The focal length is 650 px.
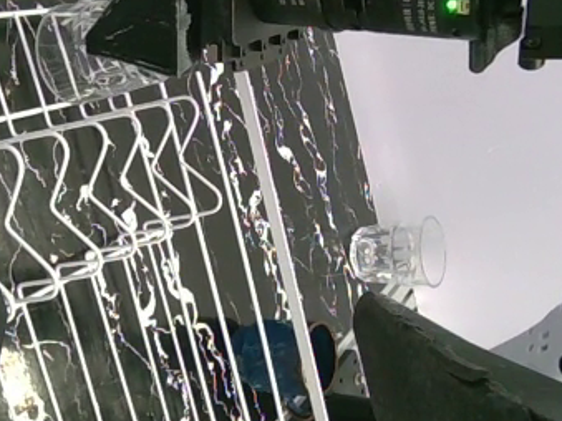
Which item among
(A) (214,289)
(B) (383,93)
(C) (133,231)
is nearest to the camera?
(C) (133,231)

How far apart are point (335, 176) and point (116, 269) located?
1.224ft

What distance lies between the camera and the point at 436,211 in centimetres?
89.7

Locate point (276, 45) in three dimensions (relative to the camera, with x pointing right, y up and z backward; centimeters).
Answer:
(-0.3, 8.6, -34.0)

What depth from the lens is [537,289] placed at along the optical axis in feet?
2.887

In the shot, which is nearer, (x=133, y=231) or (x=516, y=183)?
(x=133, y=231)

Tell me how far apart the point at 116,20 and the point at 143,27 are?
2.0 cm

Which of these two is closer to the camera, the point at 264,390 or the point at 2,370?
the point at 2,370

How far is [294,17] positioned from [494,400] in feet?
0.809

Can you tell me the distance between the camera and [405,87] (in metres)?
0.845

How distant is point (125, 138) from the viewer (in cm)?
49.2

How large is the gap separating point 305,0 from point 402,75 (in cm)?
57.1

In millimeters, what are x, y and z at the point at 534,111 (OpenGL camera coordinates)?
(289, 114, -794)

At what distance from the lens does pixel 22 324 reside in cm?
39.8

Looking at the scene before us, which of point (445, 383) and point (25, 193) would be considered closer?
point (445, 383)

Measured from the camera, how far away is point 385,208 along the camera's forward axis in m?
0.899

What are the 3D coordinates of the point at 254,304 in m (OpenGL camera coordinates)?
(-0.026, -0.087, -0.604)

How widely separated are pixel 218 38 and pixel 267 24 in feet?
0.095

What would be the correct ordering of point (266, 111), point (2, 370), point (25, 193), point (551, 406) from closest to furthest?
point (551, 406) → point (2, 370) → point (25, 193) → point (266, 111)

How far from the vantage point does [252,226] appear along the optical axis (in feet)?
2.070

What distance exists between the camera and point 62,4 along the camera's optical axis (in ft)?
1.339

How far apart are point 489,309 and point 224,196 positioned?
0.488 meters

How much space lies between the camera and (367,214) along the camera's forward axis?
0.854m
